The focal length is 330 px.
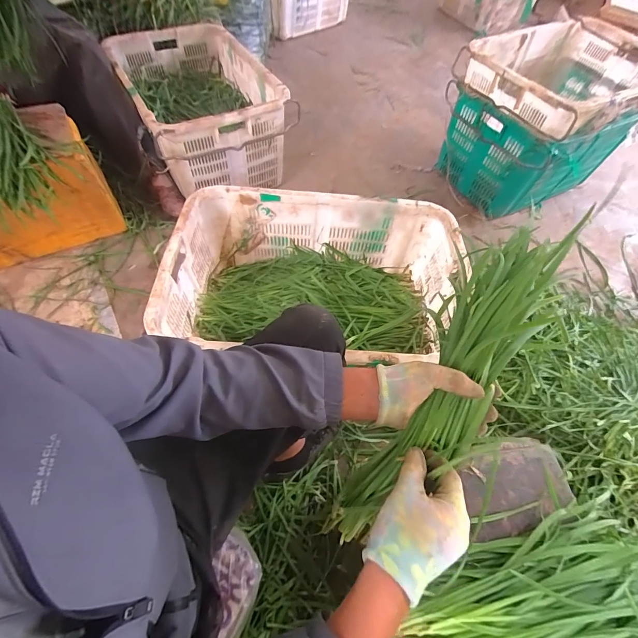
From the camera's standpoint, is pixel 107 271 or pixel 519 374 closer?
pixel 519 374

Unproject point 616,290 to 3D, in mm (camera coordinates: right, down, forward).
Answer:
(1121, -108, 1257)

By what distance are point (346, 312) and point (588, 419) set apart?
680 millimetres

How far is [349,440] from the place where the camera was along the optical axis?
35.53 inches

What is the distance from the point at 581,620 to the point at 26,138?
4.915 feet

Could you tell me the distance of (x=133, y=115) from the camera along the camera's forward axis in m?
1.103

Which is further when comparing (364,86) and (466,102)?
(364,86)

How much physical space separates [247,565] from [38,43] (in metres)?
1.468

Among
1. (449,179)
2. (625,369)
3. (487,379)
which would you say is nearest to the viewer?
(487,379)

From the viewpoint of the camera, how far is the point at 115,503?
0.848 feet

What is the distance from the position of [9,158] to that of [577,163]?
6.159ft

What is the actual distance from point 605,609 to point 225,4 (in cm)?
239.3

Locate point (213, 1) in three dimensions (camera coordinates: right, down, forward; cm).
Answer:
(-45.5, -137.0, 144.2)

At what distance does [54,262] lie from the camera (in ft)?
3.657

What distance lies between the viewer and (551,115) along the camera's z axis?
1.054 metres

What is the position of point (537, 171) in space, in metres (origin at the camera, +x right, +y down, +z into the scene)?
(0.769, -0.521, 1.176)

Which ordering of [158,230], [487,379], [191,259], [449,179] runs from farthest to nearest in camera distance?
[449,179], [158,230], [191,259], [487,379]

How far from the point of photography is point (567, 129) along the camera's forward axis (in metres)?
1.050

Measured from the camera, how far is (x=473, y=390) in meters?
0.365

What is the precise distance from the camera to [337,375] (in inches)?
16.28

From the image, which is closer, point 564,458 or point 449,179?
point 564,458

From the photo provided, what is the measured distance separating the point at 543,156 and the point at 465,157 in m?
0.334

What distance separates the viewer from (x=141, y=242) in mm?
1186
